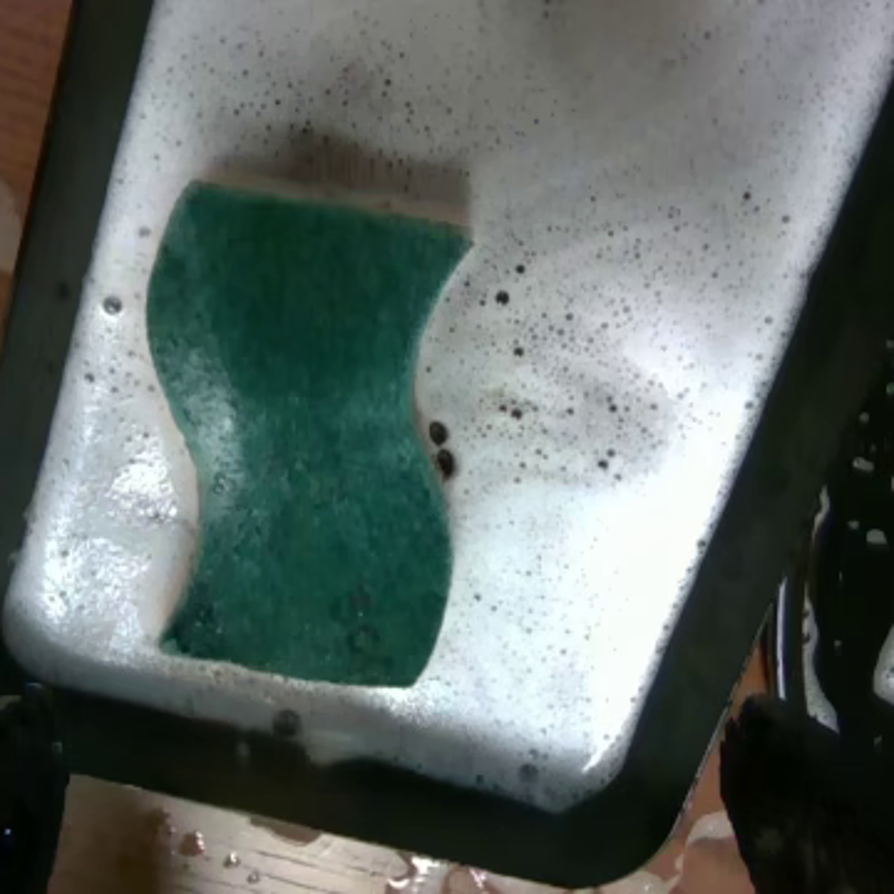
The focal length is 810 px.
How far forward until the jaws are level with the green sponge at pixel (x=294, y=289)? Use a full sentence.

Along the tool axis, the green sponge at pixel (x=294, y=289) sits beyond the tool tip by 10.8 centimeters.

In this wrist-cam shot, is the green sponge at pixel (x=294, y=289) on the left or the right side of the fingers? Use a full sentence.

To bring the tool in line with the green sponge at pixel (x=294, y=289), nudge it left.

